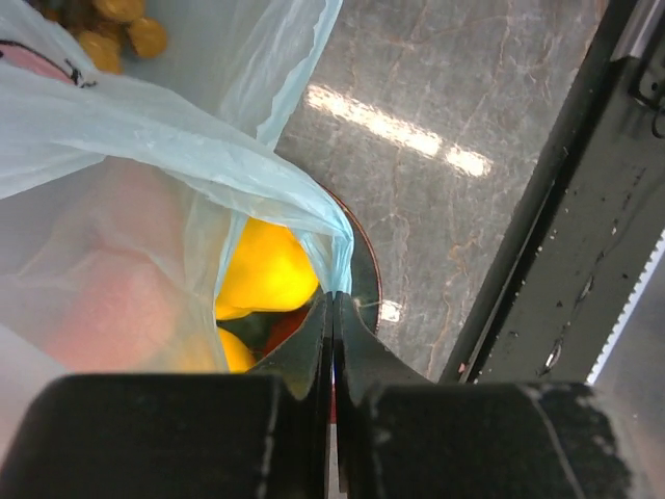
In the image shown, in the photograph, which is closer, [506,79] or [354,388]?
[354,388]

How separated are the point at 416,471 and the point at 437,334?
0.34 metres

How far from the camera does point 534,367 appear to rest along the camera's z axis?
1.247ft

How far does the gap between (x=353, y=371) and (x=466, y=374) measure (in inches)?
13.40

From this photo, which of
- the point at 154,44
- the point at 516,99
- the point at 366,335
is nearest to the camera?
the point at 366,335

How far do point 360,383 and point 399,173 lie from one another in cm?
25.8

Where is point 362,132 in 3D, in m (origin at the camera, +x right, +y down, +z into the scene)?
(0.017, -0.087, 0.299)

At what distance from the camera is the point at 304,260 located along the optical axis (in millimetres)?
241

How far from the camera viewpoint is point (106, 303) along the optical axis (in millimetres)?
286

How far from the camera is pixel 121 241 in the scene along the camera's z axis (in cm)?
28.7

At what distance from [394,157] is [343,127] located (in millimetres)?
45

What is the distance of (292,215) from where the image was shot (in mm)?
141

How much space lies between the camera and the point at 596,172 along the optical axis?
34.5cm

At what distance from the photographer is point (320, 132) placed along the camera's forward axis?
0.29 m

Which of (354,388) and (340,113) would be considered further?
(340,113)

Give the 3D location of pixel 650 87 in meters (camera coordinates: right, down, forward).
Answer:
(0.255, -0.133, 0.329)

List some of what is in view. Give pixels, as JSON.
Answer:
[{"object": "plastic bag", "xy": [126, 136]}]

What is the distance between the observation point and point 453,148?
31.6cm
